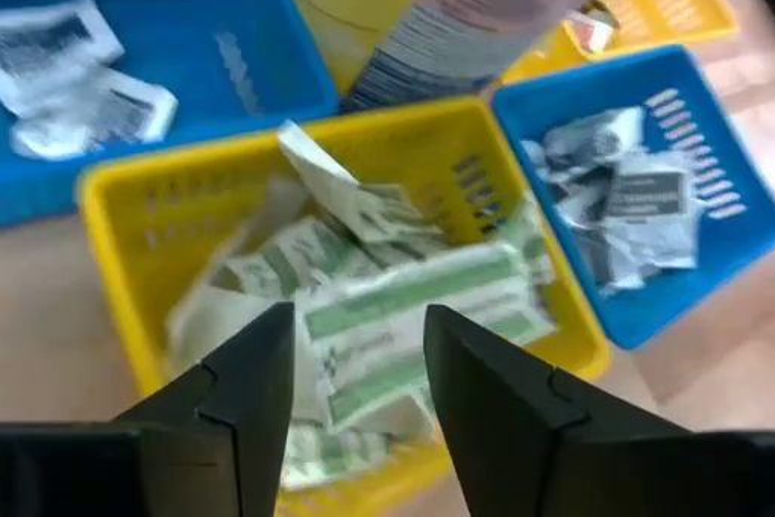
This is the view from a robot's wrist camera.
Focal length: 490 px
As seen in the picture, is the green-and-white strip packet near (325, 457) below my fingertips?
yes
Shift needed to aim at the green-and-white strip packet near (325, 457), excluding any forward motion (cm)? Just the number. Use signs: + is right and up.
(-0.8, -5.4)
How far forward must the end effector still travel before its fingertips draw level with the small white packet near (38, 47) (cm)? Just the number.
10.9
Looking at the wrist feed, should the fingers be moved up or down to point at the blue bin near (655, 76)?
up
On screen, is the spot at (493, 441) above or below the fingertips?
below
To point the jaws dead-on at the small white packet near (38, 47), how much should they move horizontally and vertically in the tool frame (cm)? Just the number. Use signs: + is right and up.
(-12.0, +6.4)
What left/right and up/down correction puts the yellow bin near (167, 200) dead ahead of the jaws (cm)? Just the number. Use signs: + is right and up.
(-5.8, +1.6)
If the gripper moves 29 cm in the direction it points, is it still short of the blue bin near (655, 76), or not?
no
